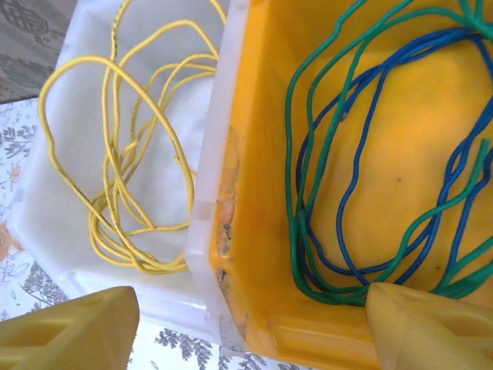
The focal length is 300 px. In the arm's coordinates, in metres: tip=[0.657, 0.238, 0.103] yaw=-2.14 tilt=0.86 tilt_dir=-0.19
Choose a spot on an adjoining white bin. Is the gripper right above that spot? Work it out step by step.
Adjoining white bin: pixel (48, 220)
Going straight down, the gripper lands at: (296, 296)
Offset right in the picture ~ -0.131 m
Offset up in the picture ~ 0.042 m
Picture right, in the arm's axes = (cos(yaw), sin(yaw)) = (cos(-2.14), sin(-2.14)) = (-0.539, -0.842)
Picture up, in the arm's axes = (-sin(yaw), cos(yaw)) = (0.842, -0.539)
Move = offset right * picture right + offset up * picture up = -0.131 * (-0.539, -0.842) + 0.042 * (0.842, -0.539) = (0.106, 0.088) m
Goal = tip + move = (0.657, 0.238) + (0.106, 0.088) = (0.763, 0.326) m
Distance to move = sqrt(0.106**2 + 0.088**2) = 0.138 m
Lined up (within 0.02 m)? 0.138 >= 0.02, so no
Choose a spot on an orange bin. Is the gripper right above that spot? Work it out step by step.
Orange bin: pixel (435, 96)
Going straight down, the gripper lands at: (296, 296)
Offset right in the picture ~ 0.079 m
Offset up in the picture ~ 0.098 m
Picture right, in the arm's axes = (cos(yaw), sin(yaw)) = (cos(-2.14), sin(-2.14)) = (-0.539, -0.842)
Picture up, in the arm's axes = (-sin(yaw), cos(yaw)) = (0.842, -0.539)
Move = offset right * picture right + offset up * picture up = 0.079 * (-0.539, -0.842) + 0.098 * (0.842, -0.539) = (0.040, -0.119) m
Goal = tip + move = (0.657, 0.238) + (0.040, -0.119) = (0.697, 0.119) m
Distance to move = sqrt(0.040**2 + (-0.119)**2) = 0.126 m
Lined up (within 0.02 m)? 0.126 >= 0.02, so no
